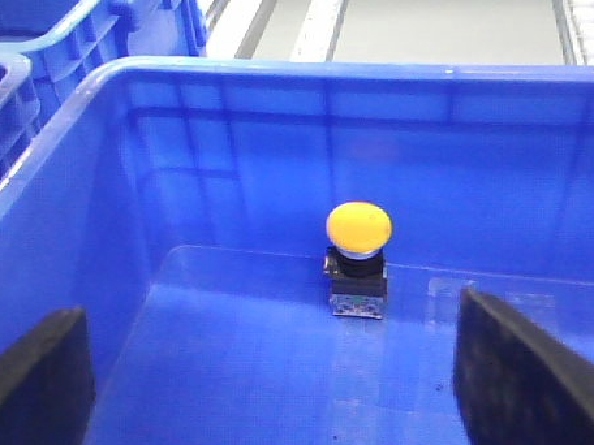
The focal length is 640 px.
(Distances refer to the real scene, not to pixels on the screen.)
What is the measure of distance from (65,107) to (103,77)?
33 mm

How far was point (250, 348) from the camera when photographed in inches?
15.94

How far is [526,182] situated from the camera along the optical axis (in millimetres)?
366

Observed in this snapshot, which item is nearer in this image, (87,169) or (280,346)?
(87,169)

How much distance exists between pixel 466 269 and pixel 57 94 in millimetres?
292

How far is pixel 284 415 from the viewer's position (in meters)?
0.373

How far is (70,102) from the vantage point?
1.122ft

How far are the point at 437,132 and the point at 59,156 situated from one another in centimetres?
20.1

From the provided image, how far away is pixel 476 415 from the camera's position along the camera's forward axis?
0.111m

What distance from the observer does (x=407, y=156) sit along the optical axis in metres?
0.369

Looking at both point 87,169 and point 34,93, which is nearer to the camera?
point 87,169

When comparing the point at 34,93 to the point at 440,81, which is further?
the point at 34,93

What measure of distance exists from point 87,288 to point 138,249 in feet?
0.219

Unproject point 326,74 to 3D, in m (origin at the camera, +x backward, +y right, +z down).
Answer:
(-0.341, 0.016, -0.080)

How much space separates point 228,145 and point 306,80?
7.2 centimetres

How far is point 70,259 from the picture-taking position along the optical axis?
340mm

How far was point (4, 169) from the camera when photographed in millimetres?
361

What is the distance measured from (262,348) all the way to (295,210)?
90 mm

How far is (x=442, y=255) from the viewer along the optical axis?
1.379 feet

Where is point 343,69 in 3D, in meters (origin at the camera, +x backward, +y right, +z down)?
(-0.341, 0.025, -0.083)

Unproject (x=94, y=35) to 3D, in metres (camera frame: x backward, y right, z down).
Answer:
(-0.440, -0.144, -0.132)

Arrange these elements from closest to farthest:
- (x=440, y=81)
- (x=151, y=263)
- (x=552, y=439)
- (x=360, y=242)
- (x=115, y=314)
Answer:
(x=552, y=439)
(x=440, y=81)
(x=360, y=242)
(x=115, y=314)
(x=151, y=263)

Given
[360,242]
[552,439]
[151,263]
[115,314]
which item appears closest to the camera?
[552,439]
